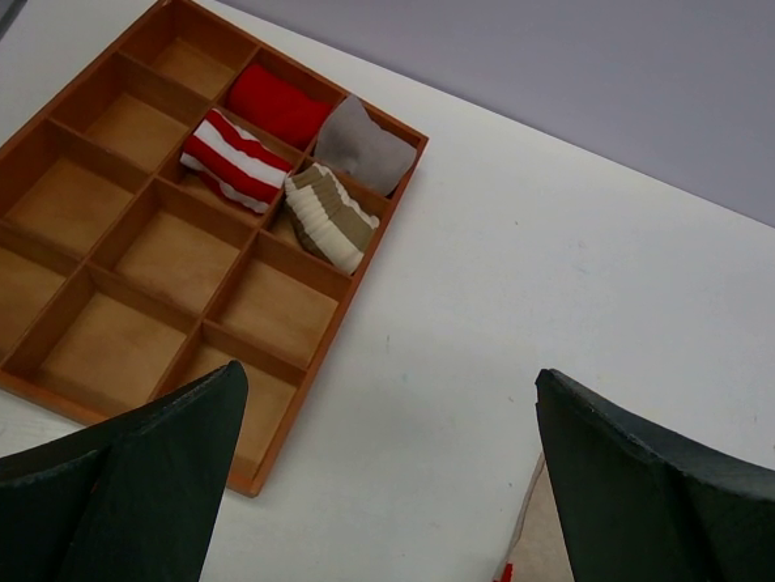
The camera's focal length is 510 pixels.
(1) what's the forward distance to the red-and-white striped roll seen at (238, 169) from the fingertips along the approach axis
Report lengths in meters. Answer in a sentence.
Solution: The forward distance from the fingertips along the gripper's pointing direction to the red-and-white striped roll seen at (238, 169) is 0.269 meters.
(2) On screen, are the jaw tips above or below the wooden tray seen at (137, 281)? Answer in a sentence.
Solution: The jaw tips appear below the wooden tray seen at (137, 281) in the 2D image.
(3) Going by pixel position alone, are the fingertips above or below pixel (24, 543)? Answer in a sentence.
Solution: The fingertips appear above pixel (24, 543) in the photo.
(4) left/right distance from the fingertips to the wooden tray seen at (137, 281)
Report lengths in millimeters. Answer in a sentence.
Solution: The left/right displacement of the wooden tray seen at (137, 281) relative to the tool tip is 204 millimeters to the left.
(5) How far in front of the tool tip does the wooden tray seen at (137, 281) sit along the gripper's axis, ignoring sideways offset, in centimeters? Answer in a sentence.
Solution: Ignoring sideways offset, the wooden tray seen at (137, 281) is ahead of the fingertips along the approach axis by 18.3 centimeters.
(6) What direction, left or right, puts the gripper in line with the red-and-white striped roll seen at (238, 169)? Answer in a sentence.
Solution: The red-and-white striped roll seen at (238, 169) lies to the gripper's left.
